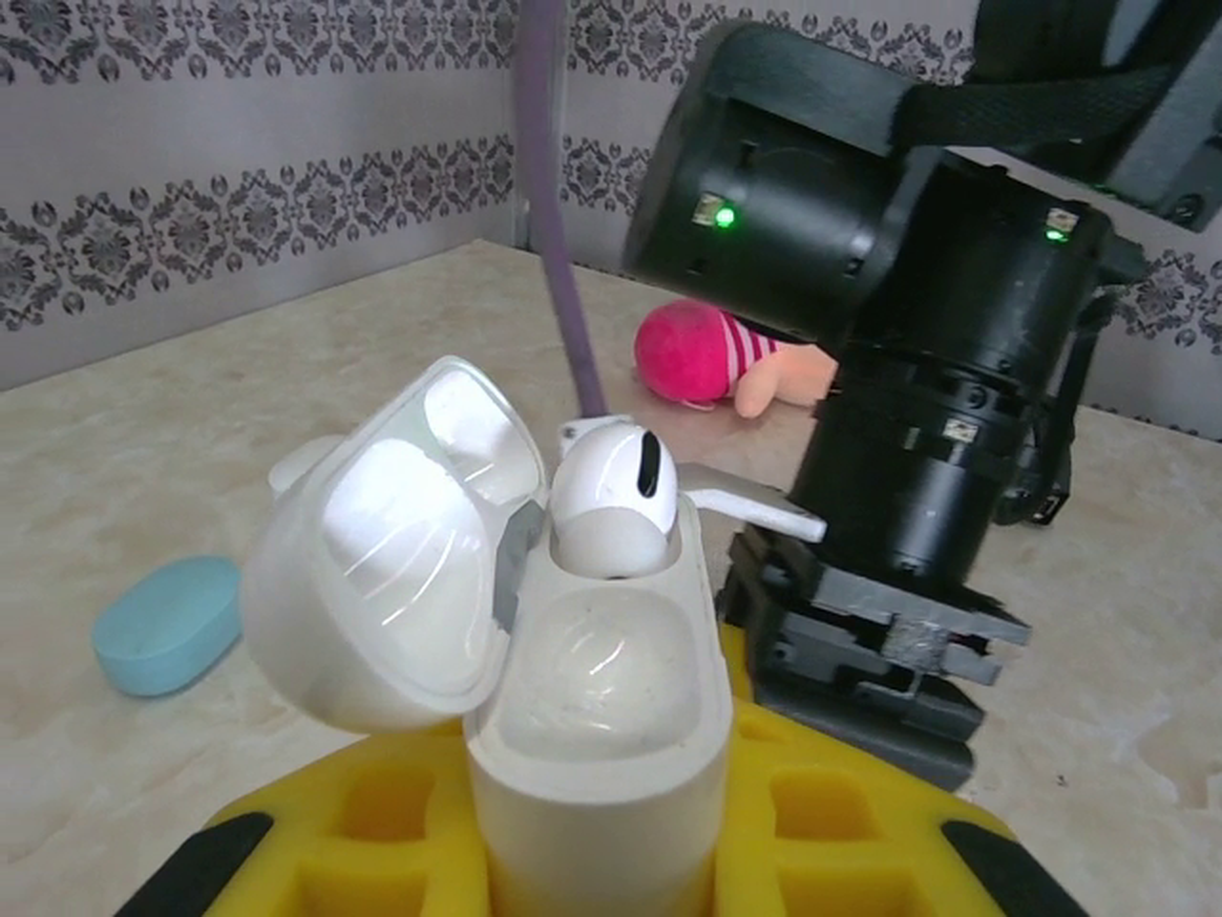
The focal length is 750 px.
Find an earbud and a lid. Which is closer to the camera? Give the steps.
Earbud: pixel (613, 505), depth ≈ 8.3 cm
Lid: pixel (384, 572), depth ≈ 6.2 cm
Comparison: 6.2 < 8.3
Closer: lid
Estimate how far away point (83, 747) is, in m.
0.259
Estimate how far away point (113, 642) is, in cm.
27.0
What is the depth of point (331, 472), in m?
0.062
